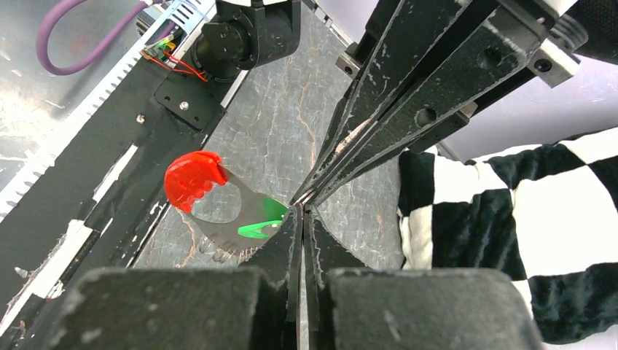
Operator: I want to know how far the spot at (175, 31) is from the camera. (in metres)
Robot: 0.406 m
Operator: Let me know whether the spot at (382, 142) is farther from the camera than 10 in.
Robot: no
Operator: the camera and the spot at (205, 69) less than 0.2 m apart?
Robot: no
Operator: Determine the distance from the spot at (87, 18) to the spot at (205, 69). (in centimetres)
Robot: 13.2 cm
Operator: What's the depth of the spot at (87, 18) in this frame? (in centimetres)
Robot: 34.5 cm
